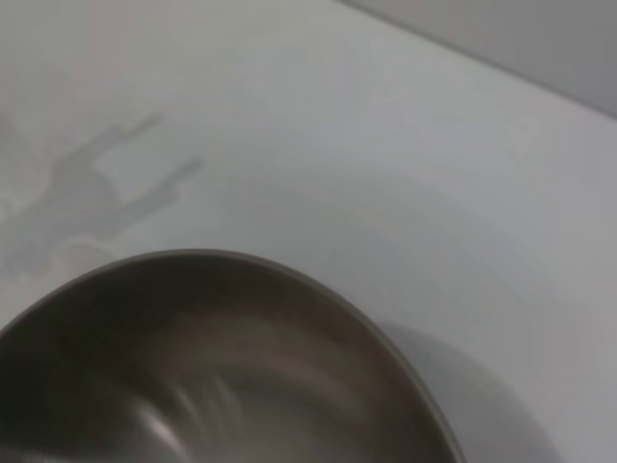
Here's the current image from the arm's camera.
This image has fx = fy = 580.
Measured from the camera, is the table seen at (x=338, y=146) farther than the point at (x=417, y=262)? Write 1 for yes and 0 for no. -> 1
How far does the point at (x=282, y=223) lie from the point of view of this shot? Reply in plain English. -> 37.7 centimetres.
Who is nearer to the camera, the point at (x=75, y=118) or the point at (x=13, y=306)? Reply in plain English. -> The point at (x=13, y=306) is the nearer one.
